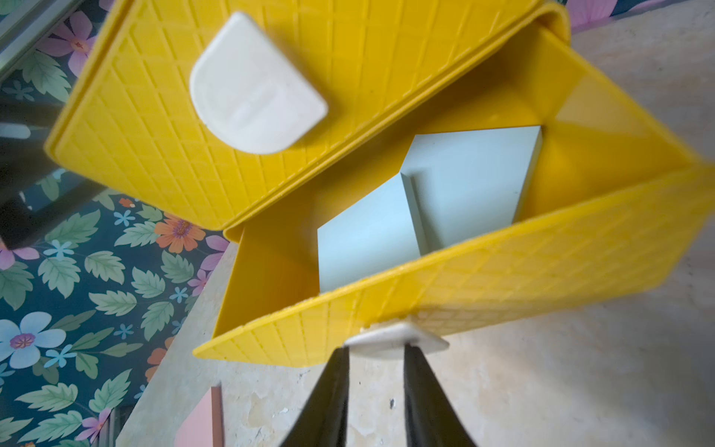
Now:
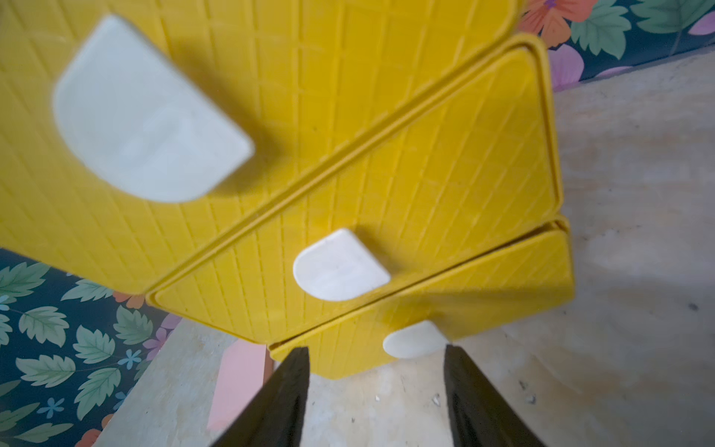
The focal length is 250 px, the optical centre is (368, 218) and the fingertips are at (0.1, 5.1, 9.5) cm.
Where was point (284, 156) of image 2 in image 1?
[344, 114]
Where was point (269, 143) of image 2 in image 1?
[334, 104]
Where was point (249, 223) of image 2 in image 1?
[311, 170]
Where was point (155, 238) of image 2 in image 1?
[237, 183]
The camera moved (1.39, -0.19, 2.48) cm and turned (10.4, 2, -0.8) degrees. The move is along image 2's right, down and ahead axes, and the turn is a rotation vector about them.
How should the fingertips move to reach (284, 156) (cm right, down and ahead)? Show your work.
In image 1: (344, 114)
Lens distortion: small
Corrected for the turn = (344, 114) rotated by (-10.4, -2, 0.8) degrees = (338, 163)
Disparity in x = 338 - 284 = 54 px
Pixels from centre = 338 - 368 = -30 px
Depth = (focal length × move right - pixels from centre × move ahead) / disparity = (250 × 1.39 - (-30) × 2.48) / 54 = (347.5 - (-74.4)) / 54 = 421.9 / 54 = 7.8 cm
Right of the camera = (x - centre x) × depth / focal length = (284 - 368) × 7.8 / 250 = -2.6 cm
Down from the camera = (y - centre y) × depth / focal length = (156 - 218) × 7.8 / 250 = -1.9 cm
From the fingertips = (right, down, depth) - fingertips = (-2.6, -1.9, 7.8) - (0.1, 5.1, 9.5) = (-2.7, -7.0, -1.7) cm
Between the fingers? no
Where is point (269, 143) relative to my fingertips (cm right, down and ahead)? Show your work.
In image 1: (334, 104)
Lens distortion: small
Corrected for the turn = (334, 104) rotated by (-10.4, -2, 0.8) degrees = (329, 154)
Disparity in x = 329 - 269 = 60 px
Pixels from centre = 329 - 368 = -39 px
Depth = (focal length × move right - pixels from centre × move ahead) / disparity = (250 × 1.39 - (-39) × 2.48) / 60 = (347.5 - (-96.72)) / 60 = 444.22 / 60 = 7.4 cm
Right of the camera = (x - centre x) × depth / focal length = (269 - 368) × 7.4 / 250 = -2.9 cm
Down from the camera = (y - centre y) × depth / focal length = (143 - 218) × 7.4 / 250 = -2.2 cm
From the fingertips = (right, down, depth) - fingertips = (-2.9, -2.2, 7.4) - (0.1, 5.1, 9.5) = (-3.0, -7.3, -2.1) cm
Between the fingers? no
